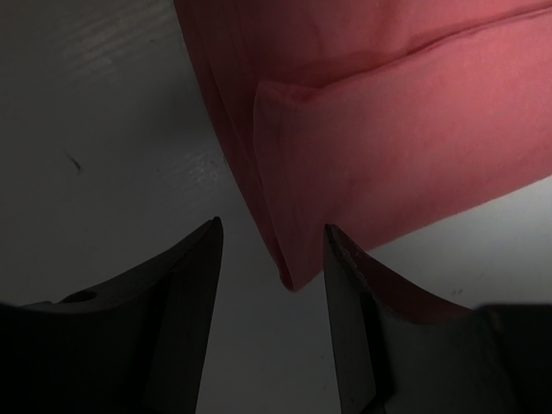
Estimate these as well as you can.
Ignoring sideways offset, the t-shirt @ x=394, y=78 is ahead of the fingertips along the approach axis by 0.096 metres.
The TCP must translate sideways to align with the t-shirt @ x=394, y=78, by 0.064 metres right.
